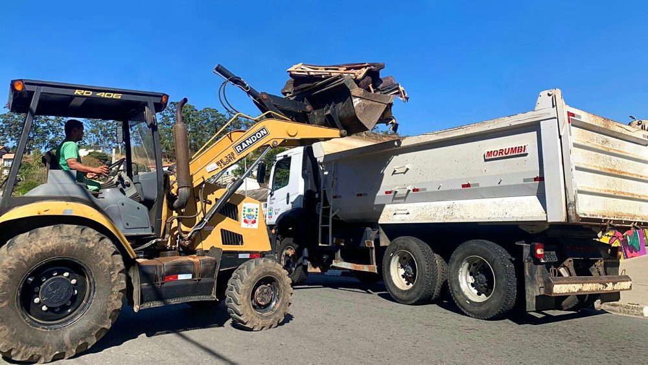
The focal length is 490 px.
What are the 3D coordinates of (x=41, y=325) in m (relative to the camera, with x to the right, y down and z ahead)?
(-2.67, 1.35, 4.59)

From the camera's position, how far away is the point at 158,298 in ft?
17.7

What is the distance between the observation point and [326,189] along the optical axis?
33.8 feet

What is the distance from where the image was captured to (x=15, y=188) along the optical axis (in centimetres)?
503

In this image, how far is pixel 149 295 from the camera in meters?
5.31

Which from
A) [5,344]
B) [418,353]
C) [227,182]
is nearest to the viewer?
[5,344]

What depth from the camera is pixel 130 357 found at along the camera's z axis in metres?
4.81

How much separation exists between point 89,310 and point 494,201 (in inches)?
215

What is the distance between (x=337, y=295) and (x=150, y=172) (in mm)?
4669

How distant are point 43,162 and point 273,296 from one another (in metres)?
3.19

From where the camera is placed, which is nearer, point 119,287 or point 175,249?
point 119,287

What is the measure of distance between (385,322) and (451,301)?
7.93 feet

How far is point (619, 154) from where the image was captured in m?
7.26

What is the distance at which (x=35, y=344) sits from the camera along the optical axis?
4449 millimetres

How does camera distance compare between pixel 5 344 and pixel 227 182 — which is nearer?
pixel 5 344

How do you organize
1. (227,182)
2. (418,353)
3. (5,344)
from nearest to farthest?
(5,344) → (418,353) → (227,182)

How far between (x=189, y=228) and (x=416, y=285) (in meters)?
3.84

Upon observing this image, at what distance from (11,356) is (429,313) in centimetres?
549

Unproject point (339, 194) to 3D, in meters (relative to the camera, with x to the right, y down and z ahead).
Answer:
(0.31, 0.25, 9.94)

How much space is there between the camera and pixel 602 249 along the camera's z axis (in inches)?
287

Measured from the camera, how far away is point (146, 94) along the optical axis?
5.90 m

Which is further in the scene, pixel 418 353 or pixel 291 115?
pixel 291 115

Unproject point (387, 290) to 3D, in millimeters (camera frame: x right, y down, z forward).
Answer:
(1186, 2020, 9117)
